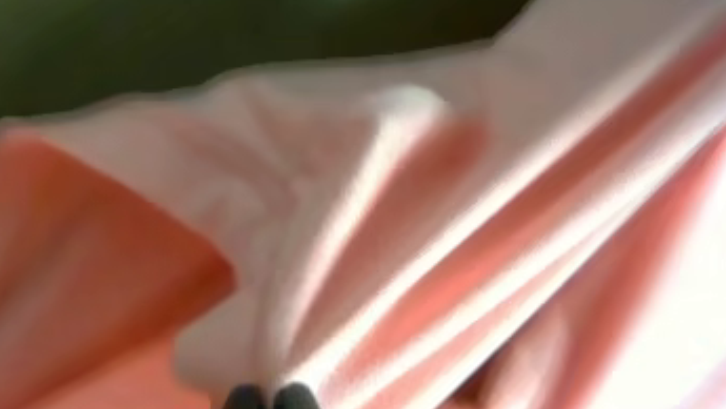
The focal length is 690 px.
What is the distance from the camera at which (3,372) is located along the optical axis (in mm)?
187

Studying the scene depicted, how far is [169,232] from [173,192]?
0.01 metres

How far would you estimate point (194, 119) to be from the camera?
208 millimetres

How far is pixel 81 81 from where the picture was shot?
0.20 meters

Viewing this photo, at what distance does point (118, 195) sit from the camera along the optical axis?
20.1 cm

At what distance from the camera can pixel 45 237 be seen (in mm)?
192

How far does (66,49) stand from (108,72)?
0.55 inches

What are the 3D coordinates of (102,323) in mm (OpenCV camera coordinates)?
(-79, 36, 198)

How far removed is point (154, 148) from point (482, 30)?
5.32 inches

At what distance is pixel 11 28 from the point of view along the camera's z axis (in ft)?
0.62

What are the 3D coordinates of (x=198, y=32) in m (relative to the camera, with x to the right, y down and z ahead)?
(-0.053, -0.055, 0.214)

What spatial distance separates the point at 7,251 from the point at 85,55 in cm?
6.3

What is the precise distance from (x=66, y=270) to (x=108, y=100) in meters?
0.05

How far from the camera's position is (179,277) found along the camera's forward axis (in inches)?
8.13

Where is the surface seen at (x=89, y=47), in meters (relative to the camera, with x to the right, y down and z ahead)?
(-0.083, -0.048, 0.198)

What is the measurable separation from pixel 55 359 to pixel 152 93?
8.5cm

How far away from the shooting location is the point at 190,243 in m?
0.21

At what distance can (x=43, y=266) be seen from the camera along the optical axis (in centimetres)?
19.2
